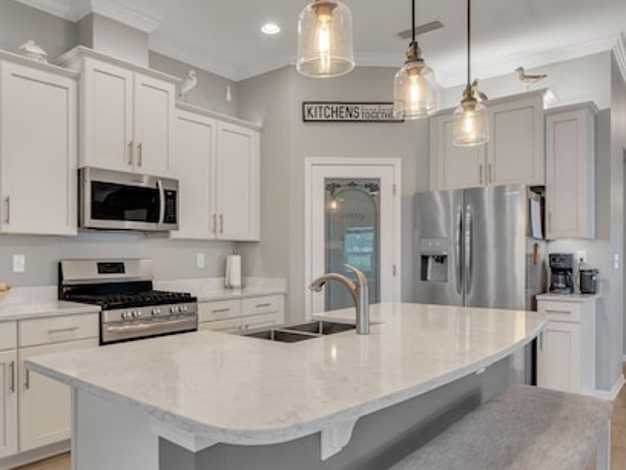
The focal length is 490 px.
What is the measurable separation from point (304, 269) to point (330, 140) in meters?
1.20

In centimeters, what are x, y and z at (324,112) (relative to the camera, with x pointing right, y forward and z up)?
(8, 459, 109)

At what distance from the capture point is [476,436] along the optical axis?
1584mm

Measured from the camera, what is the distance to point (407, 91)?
223 cm

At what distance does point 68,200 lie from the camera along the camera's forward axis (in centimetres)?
316

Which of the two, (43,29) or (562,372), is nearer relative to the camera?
(43,29)

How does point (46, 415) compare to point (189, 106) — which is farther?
point (189, 106)

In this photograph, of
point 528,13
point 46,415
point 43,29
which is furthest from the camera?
point 528,13

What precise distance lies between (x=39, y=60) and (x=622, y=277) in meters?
5.38

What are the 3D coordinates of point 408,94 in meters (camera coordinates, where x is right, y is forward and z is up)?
(0.40, 2.23, 0.60)

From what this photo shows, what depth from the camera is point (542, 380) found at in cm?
414

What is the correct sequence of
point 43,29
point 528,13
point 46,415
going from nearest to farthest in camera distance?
point 46,415 → point 43,29 → point 528,13

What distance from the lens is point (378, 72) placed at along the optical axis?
4.71 metres

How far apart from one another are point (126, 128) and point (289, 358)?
8.63 ft

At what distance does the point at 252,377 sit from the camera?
1215 millimetres

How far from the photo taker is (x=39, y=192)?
119 inches

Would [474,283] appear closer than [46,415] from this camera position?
No

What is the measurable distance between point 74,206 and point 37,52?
986mm

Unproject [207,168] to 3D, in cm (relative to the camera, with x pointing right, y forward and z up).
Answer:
(-92, 423, 57)

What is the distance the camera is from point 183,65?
444 cm

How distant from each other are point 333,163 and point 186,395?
372 centimetres

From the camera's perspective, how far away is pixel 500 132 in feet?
14.9

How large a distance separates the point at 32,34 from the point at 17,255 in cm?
153
